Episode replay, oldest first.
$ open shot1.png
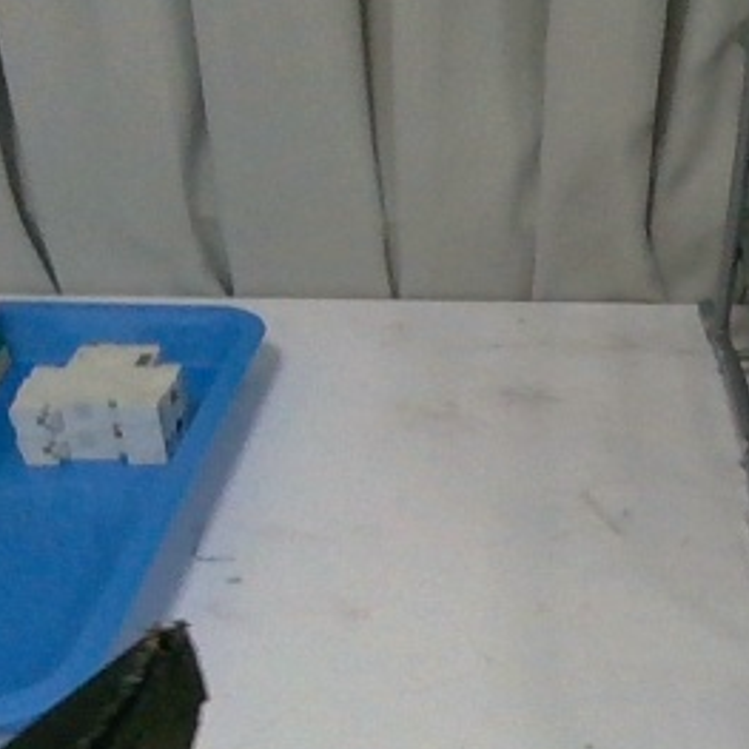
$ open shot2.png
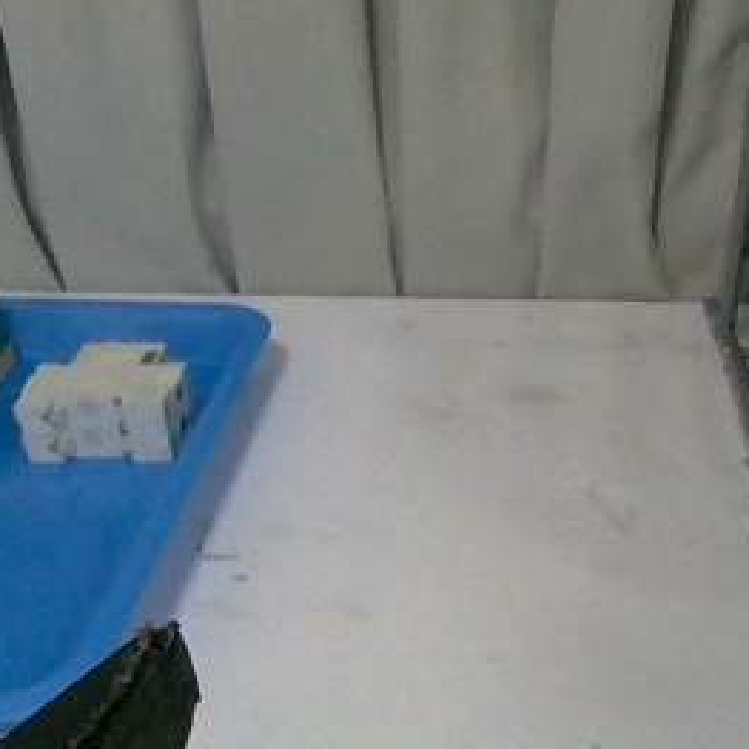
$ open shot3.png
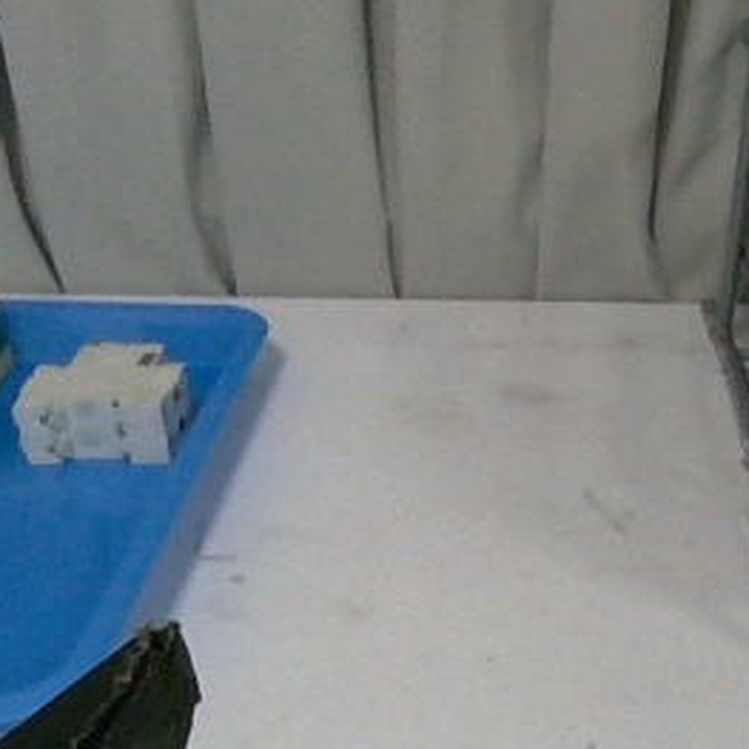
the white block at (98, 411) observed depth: 56.6 cm
